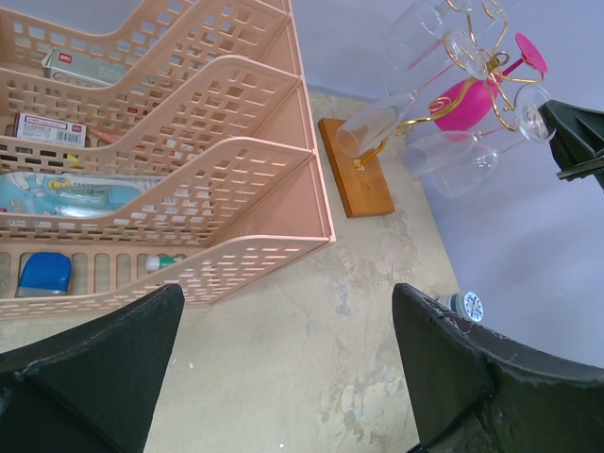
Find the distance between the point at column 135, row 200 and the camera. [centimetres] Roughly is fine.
35 centimetres
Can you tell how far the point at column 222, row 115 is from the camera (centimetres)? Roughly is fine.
38 centimetres
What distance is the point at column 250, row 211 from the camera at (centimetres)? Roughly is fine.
41 centimetres
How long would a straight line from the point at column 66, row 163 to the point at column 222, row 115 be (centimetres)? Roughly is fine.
19 centimetres
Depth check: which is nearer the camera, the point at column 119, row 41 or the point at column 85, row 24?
the point at column 119, row 41
